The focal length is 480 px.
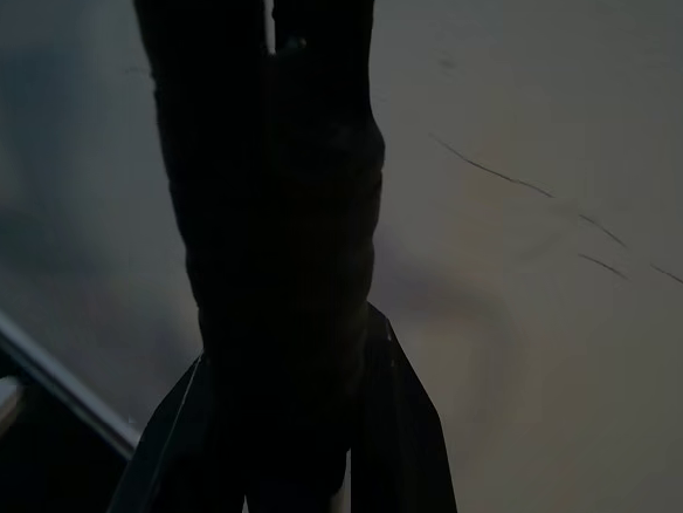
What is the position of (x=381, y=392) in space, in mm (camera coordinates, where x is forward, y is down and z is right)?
(71, 20, 6)

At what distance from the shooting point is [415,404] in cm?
7.1

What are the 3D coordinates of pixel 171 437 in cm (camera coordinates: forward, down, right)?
(6.8, 2.5, -2.4)

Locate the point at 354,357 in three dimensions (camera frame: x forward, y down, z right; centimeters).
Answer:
(6.9, 1.5, 0.2)

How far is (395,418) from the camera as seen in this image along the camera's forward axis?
0.068 meters

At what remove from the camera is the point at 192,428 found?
69 millimetres

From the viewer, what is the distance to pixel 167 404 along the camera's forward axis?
72mm

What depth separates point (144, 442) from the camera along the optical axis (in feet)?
0.219

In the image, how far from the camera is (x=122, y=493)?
0.063 metres

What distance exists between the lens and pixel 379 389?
72mm

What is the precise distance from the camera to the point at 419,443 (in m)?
0.066

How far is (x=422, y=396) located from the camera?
0.238 feet
